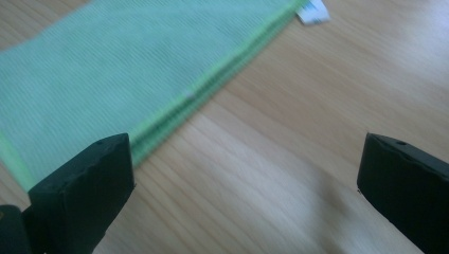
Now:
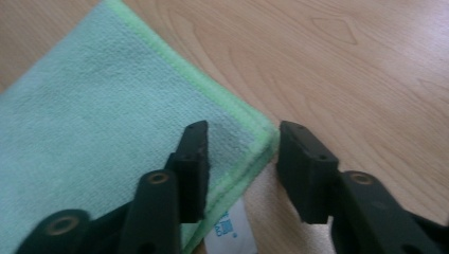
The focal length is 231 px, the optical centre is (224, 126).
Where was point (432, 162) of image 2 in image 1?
[387, 26]
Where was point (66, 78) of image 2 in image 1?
out of view
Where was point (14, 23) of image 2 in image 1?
out of view
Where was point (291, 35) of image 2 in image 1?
out of view
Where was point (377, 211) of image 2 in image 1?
on the gripper
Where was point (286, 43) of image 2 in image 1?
out of view
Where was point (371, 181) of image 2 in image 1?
on the gripper
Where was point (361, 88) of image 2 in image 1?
out of view
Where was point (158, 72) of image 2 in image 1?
out of view
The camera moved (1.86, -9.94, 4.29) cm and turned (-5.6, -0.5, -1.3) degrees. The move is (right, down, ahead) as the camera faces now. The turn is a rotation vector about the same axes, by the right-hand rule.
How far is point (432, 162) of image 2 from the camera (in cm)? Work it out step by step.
Match in image 1: (387, 26)
Lens distortion: small
Without the rotation = (387, 26) rotated by (5.6, 0.5, 1.3) degrees = (401, 1)
Shift in y = 1 - 162 = -161 px
Pixels from centre = 1 - 126 = -125 px
Depth = (focal length * move down - pixels from centre * move ahead) / shift = (231 * (-9.94) - (-125) * 4.29) / (-161) = (-2296.14 - (-536.25)) / (-161) = -1759.89 / (-161) = 10.9 cm
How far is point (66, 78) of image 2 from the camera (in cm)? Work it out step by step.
Match in image 1: out of view, so can't triangulate
Depth ~ 10.4 cm
